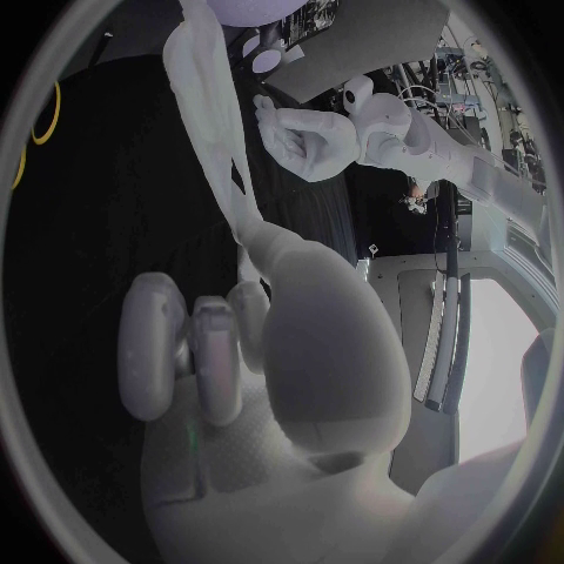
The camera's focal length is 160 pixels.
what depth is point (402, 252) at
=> about 2.23 meters
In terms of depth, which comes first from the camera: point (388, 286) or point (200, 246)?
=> point (200, 246)
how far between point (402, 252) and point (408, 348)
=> about 1.61 meters
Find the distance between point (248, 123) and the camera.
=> about 0.68 meters
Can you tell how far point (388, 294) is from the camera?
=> about 1.85 meters
